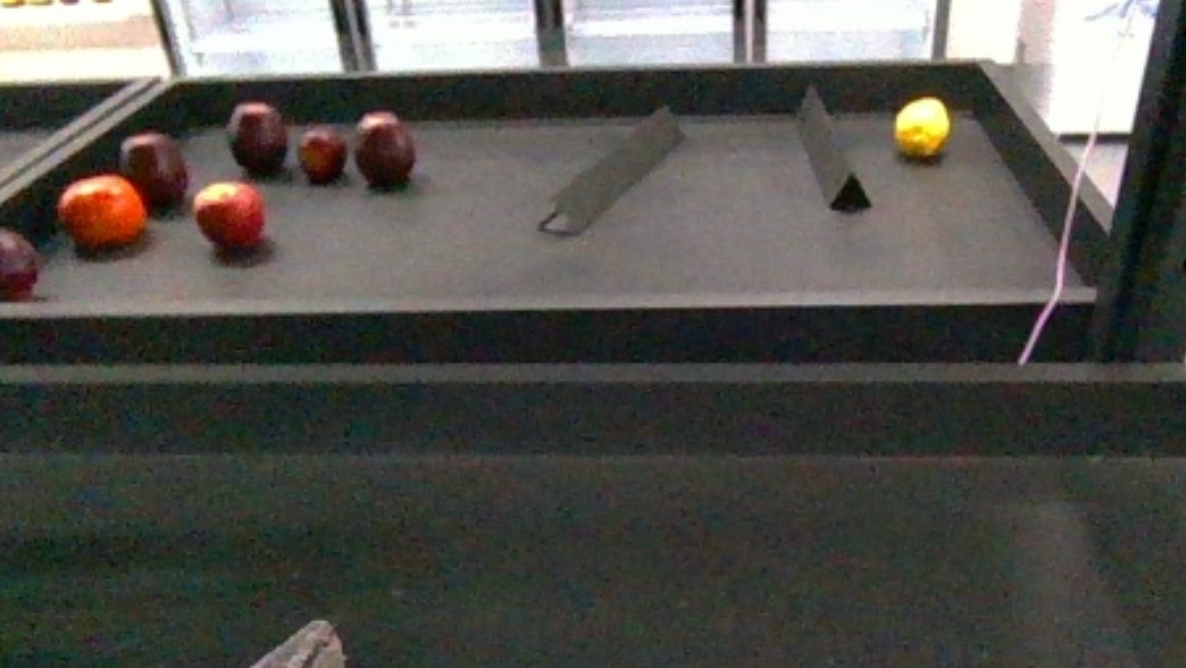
Which way, right or left in the image, would the apple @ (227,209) be shoved if the lemon were pushed straight into it? left
If the apple slides left in the image, does the sideways gap between it and the lemon get smaller? no
